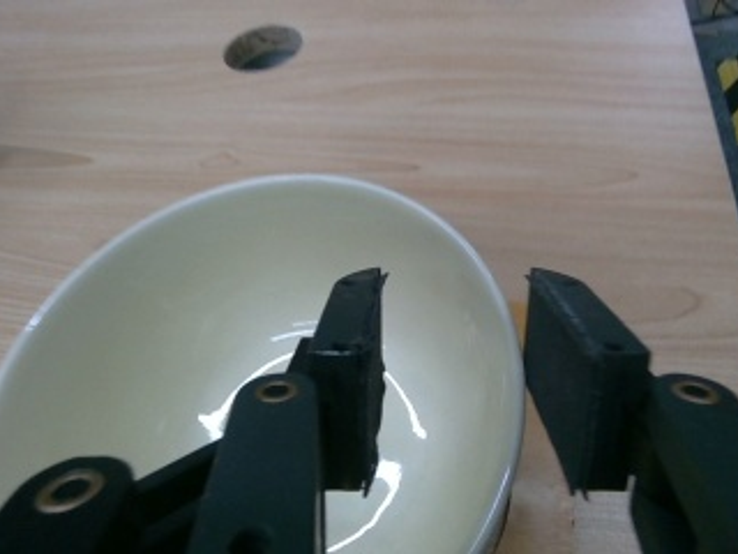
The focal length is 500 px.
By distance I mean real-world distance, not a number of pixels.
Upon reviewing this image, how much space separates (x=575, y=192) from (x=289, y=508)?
19.8 cm

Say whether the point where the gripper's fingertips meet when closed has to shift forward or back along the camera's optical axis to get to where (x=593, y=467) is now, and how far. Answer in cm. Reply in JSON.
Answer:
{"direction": "back", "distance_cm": 3.9}

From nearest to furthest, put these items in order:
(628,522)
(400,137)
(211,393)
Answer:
(628,522), (211,393), (400,137)

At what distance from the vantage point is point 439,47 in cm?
28.7

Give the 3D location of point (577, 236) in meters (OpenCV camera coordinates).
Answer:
(0.086, -0.017, 0.199)

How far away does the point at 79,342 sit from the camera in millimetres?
137

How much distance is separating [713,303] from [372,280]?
0.483ft

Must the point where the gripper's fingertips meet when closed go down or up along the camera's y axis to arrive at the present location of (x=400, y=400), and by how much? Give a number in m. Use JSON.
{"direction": "down", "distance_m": 0.035}

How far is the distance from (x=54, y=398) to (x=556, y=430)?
4.68 inches

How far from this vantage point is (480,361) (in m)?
0.129

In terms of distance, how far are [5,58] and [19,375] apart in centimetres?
32.5

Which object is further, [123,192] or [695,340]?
[123,192]

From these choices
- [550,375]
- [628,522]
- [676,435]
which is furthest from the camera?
[628,522]

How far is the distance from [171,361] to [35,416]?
0.038 m

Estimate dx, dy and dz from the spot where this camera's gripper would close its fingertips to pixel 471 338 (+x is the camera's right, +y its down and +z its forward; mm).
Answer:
(9, 10, 20)

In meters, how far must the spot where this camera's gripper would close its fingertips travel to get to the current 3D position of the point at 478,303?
0.012

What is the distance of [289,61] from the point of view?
30.2 centimetres

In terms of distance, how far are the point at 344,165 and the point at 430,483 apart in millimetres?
153

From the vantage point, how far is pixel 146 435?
0.150 metres

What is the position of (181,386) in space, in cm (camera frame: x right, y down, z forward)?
(-5.8, 3.4, 16.0)

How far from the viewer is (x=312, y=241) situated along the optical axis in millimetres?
155

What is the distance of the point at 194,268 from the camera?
15.4 cm

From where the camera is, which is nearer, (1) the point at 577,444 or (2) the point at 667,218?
(1) the point at 577,444

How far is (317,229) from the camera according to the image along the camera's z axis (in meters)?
0.152

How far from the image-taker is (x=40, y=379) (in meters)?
0.128

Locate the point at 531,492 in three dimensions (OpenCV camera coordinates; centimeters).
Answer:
(5.0, 6.7, 15.0)
